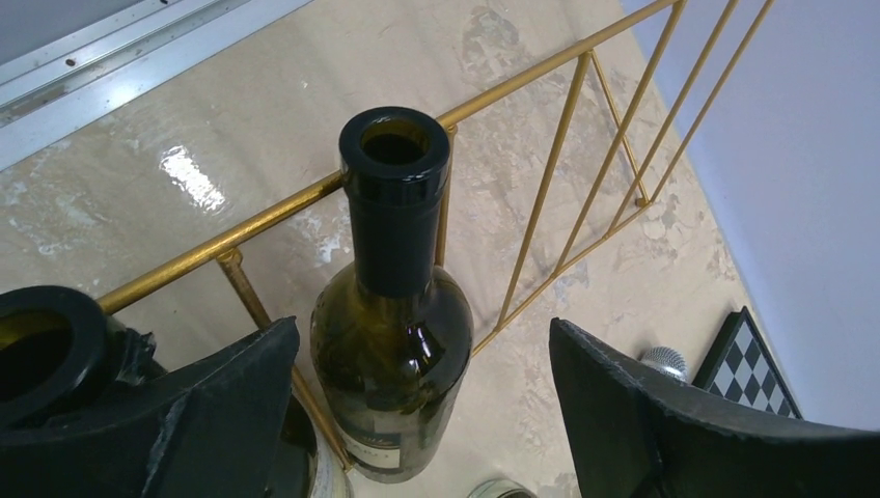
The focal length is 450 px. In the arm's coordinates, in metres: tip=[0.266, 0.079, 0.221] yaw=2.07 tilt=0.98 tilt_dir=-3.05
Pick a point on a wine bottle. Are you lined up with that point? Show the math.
Wine bottle: at (389, 342)
Going straight down, the gripper lands at: (402, 320)
Gap right in the picture ≈ -0.001 m
Gap up in the picture ≈ -0.008 m
Picture right, in the arm's axes = (cos(yaw), sin(yaw)) = (cos(2.07), sin(2.07)) = (-0.479, 0.878)
Picture up, in the arm's axes = (-sin(yaw), cos(yaw)) = (-0.878, -0.479)
Move = gap right × picture right + gap up × picture up = -0.001 × (-0.479, 0.878) + (-0.008) × (-0.878, -0.479) = (0.008, 0.003) m
Target = tip + move = (0.266, 0.079) + (0.008, 0.003) = (0.274, 0.082) m
Length of the move = √(0.008² + 0.003²) = 0.009 m
Lined up (within 0.02 m)? 0.009 < 0.02, so yes
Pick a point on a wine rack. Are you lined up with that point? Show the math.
Wine rack: at (566, 121)
Going straight down, the gripper lands at: (402, 320)
Gap right in the picture ≈ 0.096 m
Gap up in the picture ≈ 0.093 m
Picture right, in the arm's axes = (cos(yaw), sin(yaw)) = (cos(2.07), sin(2.07)) = (-0.479, 0.878)
Picture up, in the arm's axes = (-sin(yaw), cos(yaw)) = (-0.878, -0.479)
Move = gap right × picture right + gap up × picture up = 0.096 × (-0.479, 0.878) + 0.093 × (-0.878, -0.479) = (-0.128, 0.040) m
Target = tip + move = (0.266, 0.079) + (-0.128, 0.040) = (0.138, 0.119) m
Length of the move = √((-0.128)² + 0.040²) = 0.134 m
Lined up (within 0.02 m)? 0.134 ≥ 0.02, so no
